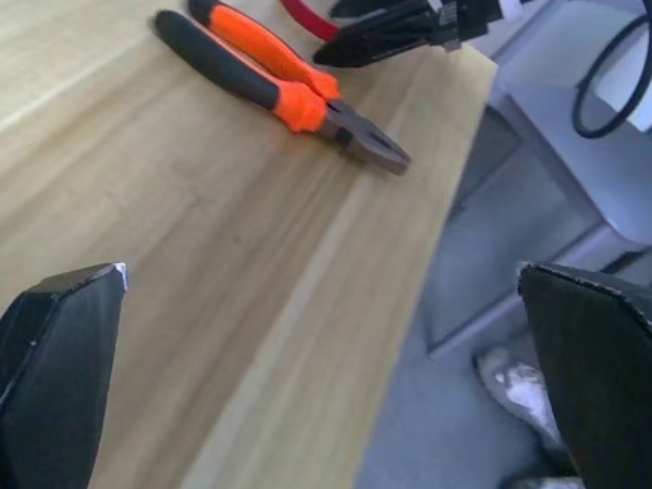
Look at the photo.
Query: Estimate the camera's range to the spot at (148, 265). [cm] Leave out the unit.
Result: 22.5
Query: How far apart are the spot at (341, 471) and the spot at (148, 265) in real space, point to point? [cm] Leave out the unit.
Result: 10.6
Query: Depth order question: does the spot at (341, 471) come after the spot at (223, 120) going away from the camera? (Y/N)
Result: N
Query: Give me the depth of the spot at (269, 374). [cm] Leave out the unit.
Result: 22.4
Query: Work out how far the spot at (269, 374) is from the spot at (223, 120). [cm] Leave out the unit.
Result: 13.6
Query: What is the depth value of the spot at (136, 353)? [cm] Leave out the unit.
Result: 20.2
